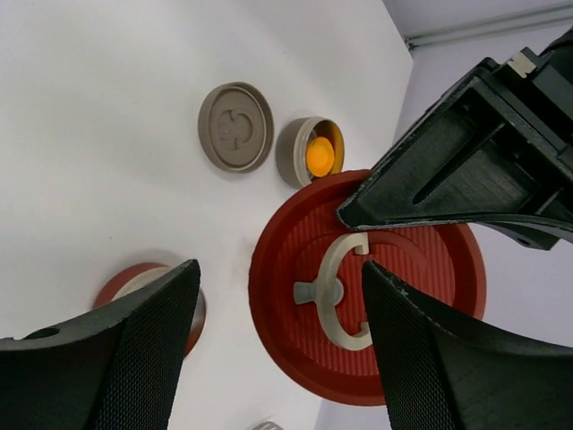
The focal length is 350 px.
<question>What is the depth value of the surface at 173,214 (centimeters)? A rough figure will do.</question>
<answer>42</answer>
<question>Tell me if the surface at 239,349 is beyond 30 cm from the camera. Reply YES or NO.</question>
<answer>YES</answer>
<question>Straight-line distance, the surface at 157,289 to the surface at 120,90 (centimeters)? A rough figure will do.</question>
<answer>31</answer>
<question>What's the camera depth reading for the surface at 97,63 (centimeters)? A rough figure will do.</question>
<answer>33</answer>
